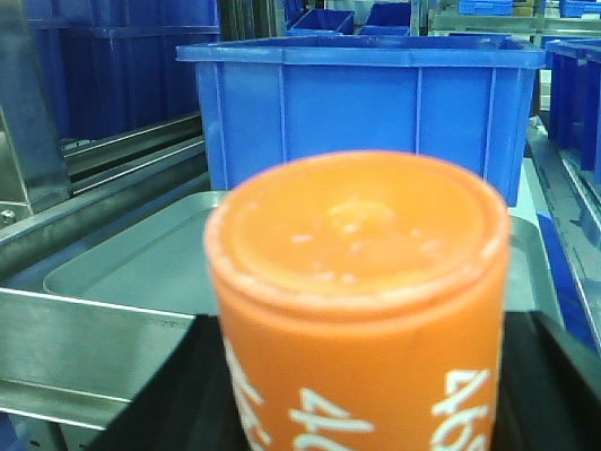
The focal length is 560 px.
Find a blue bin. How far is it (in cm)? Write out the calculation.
Position in the image: (362, 103)
Opposite edges: (200, 103), (526, 122)
Size in the image = √((526 - 200)² + (122 - 103)²) = 327 px
Real size ≈ 32.6 cm
Distance from the camera = focal length × real size / size in the image = 560 × 32.6 / 327 = 55.8 cm
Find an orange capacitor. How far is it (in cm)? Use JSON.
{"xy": [356, 285], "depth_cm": 7.1}
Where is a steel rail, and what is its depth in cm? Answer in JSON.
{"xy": [92, 340], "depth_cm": 36.8}
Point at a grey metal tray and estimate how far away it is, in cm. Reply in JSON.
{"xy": [125, 267], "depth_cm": 46.3}
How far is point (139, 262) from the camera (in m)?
0.473
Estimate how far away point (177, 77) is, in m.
1.019
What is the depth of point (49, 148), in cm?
52.2
